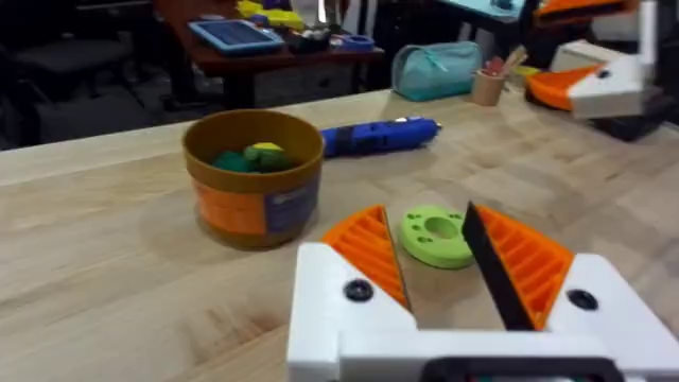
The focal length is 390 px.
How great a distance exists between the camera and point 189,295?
12.81 inches

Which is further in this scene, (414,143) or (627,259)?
(414,143)

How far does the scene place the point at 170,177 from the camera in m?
0.45

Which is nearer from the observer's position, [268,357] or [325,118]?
[268,357]

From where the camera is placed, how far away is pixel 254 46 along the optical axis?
42.09 inches

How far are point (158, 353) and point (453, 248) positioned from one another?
0.28 m

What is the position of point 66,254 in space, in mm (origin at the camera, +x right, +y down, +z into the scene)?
(-238, 52, 340)

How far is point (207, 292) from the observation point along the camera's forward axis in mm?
331

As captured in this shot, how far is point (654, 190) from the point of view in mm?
628

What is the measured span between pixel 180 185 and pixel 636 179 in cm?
71.5

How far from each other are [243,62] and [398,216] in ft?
2.58

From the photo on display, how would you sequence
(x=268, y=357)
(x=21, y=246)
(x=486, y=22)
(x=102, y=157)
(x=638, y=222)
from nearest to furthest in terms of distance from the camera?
1. (x=268, y=357)
2. (x=21, y=246)
3. (x=102, y=157)
4. (x=638, y=222)
5. (x=486, y=22)

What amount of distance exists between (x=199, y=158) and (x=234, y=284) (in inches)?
5.35

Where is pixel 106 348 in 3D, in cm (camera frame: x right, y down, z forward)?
(-16.6, 11.1, 27.8)

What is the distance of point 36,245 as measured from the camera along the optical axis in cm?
34.2

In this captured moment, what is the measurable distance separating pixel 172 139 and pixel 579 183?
0.61 metres

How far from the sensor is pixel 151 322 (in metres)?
0.30

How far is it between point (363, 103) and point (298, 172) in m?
0.43

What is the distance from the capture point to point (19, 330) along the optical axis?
0.916 ft

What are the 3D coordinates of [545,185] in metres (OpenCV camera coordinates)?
(0.319, -0.015, 0.588)

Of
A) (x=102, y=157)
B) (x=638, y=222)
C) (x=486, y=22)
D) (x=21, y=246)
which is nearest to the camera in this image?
(x=21, y=246)

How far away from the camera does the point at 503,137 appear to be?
0.71 metres
